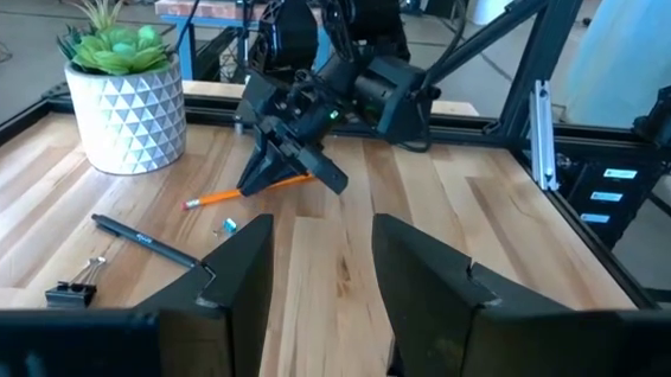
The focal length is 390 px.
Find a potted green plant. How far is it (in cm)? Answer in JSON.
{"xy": [122, 64], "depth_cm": 41.2}
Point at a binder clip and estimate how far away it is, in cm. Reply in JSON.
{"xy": [70, 295], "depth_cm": 31.1}
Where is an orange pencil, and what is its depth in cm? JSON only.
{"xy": [212, 198], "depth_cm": 44.4}
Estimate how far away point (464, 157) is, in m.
0.567
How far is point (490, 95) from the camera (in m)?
3.229
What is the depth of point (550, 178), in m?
0.507
